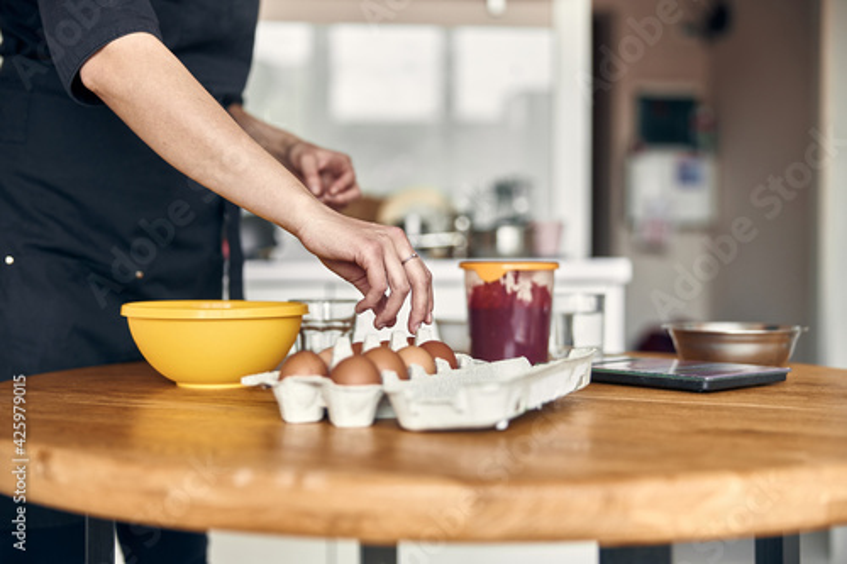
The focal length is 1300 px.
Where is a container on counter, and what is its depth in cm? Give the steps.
Position in the image: (509, 309)
Edges: (507, 261), (512, 358)
Size in pixels = sqrt((512 - 507)^2 + (358 - 261)^2) = 97 px
Real size: about 10.1 cm
Depth = focal length * real size / size in pixels = 1300 * 10.1 / 97 = 135.4 cm
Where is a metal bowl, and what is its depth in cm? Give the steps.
Position in the image: (736, 342)
Edges: (671, 337), (795, 344)
Size in pixels = sqrt((795 - 671)^2 + (344 - 337)^2) = 124 px
Real size: about 14.0 cm
Depth = focal length * real size / size in pixels = 1300 * 14.0 / 124 = 146.8 cm
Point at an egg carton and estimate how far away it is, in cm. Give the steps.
Position in the image: (429, 390)
Edges: (246, 383), (588, 380)
Size in pixels = sqrt((588 - 246)^2 + (383 - 380)^2) = 342 px
Real size: about 28.4 cm
Depth = focal length * real size / size in pixels = 1300 * 28.4 / 342 = 108.0 cm
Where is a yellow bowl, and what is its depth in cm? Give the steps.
Position in the image: (212, 337)
Edges: (132, 337), (295, 336)
Size in pixels = sqrt((295 - 132)^2 + (337 - 336)^2) = 163 px
Real size: about 15.9 cm
Depth = focal length * real size / size in pixels = 1300 * 15.9 / 163 = 126.8 cm
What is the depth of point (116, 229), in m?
1.589
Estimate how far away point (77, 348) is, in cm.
153.9
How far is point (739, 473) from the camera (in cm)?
95.7
